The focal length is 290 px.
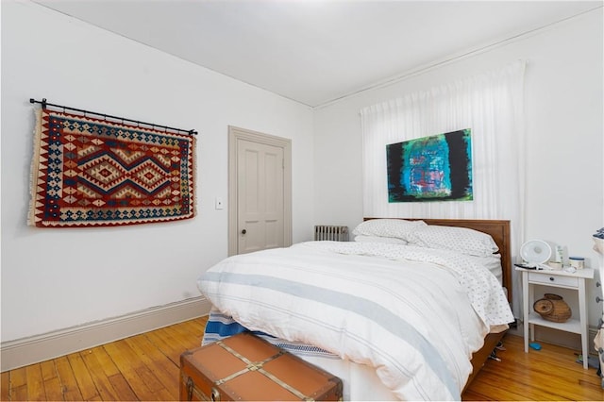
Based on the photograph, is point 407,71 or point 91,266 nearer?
point 91,266

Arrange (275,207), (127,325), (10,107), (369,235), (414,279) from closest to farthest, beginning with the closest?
(414,279) < (10,107) < (127,325) < (369,235) < (275,207)

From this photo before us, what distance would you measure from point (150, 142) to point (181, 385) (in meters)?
2.08

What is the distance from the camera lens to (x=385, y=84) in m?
3.52

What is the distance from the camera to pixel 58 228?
224 centimetres

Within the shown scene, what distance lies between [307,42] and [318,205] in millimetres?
2211

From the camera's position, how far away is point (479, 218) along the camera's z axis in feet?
9.09

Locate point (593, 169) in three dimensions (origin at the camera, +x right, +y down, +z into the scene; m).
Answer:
(2.23, -0.24, 2.24)

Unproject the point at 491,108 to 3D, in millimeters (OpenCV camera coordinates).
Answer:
(1753, -861, 2711)

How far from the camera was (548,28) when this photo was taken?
2459mm

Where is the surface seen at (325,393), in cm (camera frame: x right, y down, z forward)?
(9, 74, 113)

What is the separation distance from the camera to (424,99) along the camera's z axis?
125 inches

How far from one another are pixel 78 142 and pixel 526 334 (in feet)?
12.4

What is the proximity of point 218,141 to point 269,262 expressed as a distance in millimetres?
1949

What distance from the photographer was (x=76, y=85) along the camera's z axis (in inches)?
92.6

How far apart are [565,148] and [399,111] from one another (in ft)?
5.05

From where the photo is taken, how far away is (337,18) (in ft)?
7.73

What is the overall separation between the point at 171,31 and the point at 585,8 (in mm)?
3340

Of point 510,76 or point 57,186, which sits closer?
point 57,186

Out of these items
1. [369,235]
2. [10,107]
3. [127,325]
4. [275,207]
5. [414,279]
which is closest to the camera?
[414,279]

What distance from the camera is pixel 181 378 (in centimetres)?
143

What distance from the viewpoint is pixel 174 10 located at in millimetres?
2277

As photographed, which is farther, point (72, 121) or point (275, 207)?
point (275, 207)
